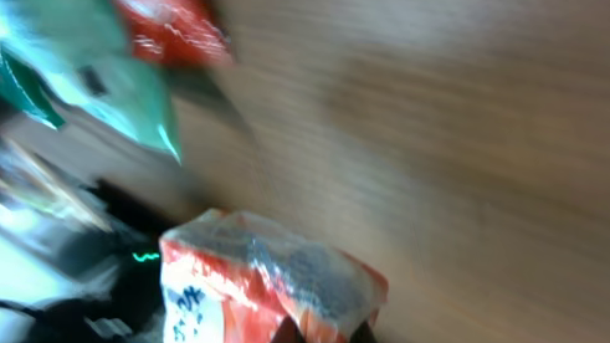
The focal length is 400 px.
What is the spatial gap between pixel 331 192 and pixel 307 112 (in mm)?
45

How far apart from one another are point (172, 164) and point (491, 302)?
200mm

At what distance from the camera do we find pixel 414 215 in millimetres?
141

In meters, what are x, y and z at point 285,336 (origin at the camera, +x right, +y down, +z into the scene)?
(-0.004, 0.033, 0.079)

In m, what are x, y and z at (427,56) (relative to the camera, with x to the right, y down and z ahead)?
(0.027, -0.025, 0.086)

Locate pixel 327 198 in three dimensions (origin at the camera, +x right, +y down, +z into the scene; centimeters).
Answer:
(1.0, 1.1, 17.1)

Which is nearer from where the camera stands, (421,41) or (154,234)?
(421,41)

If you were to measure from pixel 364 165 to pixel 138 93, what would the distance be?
0.083m

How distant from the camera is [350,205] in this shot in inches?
6.45

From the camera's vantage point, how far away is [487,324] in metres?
0.179

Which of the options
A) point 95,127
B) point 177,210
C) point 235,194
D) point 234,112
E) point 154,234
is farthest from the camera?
point 154,234

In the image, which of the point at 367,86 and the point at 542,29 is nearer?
the point at 542,29

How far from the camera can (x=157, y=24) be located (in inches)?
5.03

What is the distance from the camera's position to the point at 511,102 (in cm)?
8.3

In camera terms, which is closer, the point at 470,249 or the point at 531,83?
the point at 531,83

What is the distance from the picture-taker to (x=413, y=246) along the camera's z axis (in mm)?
161

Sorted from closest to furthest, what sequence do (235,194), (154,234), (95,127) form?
(235,194) → (95,127) → (154,234)

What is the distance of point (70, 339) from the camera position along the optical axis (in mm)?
313

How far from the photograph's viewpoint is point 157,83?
0.491 ft

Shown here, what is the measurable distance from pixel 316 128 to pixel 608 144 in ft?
0.264

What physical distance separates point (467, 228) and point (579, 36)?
0.075m

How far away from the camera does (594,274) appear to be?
0.109 metres

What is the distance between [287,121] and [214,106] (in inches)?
1.53
